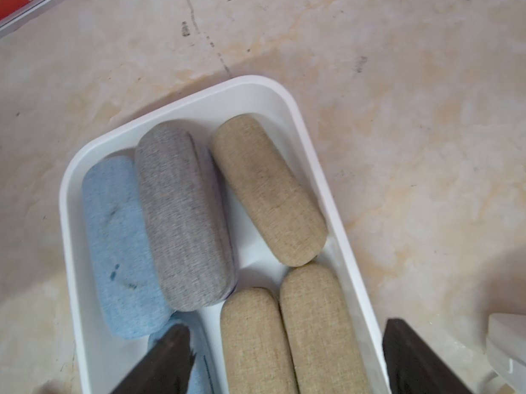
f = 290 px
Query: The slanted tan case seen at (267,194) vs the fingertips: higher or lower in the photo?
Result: higher
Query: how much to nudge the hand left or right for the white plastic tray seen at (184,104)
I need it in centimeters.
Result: 9.9 to the left
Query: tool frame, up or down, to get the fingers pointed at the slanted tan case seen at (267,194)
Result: down
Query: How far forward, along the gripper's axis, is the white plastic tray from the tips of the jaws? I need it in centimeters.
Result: 22.2
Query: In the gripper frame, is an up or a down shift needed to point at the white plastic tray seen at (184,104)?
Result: up
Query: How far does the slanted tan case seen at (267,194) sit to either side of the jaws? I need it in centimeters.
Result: 1.8 to the left
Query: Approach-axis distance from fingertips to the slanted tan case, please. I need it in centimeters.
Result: 19.1
